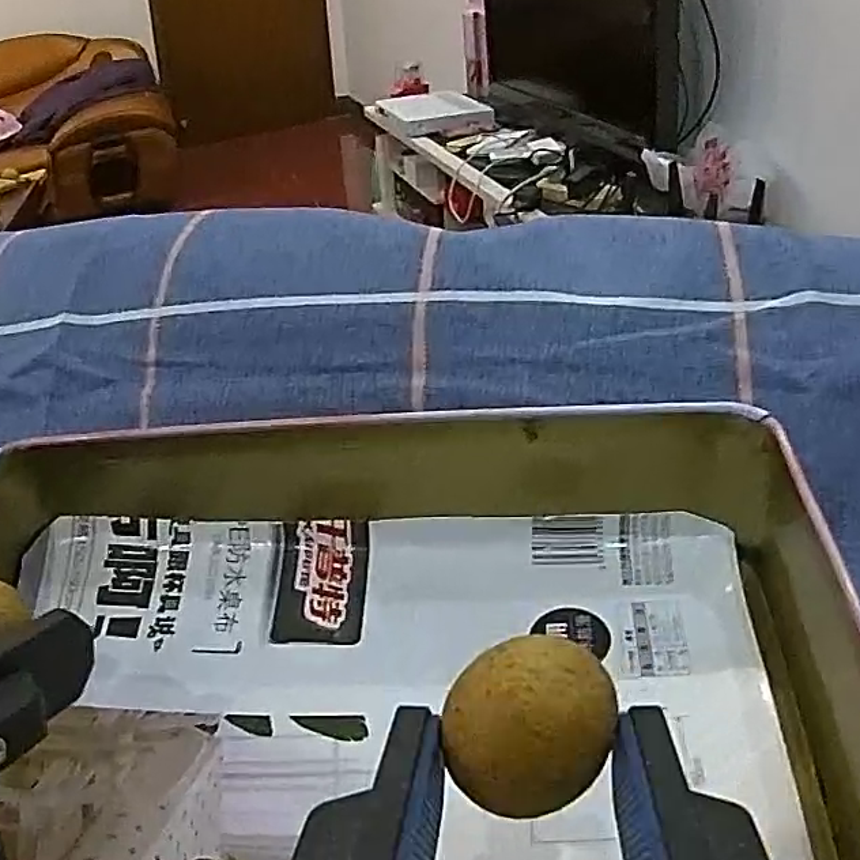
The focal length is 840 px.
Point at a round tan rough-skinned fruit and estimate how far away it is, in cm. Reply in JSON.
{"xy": [528, 719], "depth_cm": 11.0}
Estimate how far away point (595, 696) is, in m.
0.114
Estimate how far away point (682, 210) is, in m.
1.247
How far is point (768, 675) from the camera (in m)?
0.182
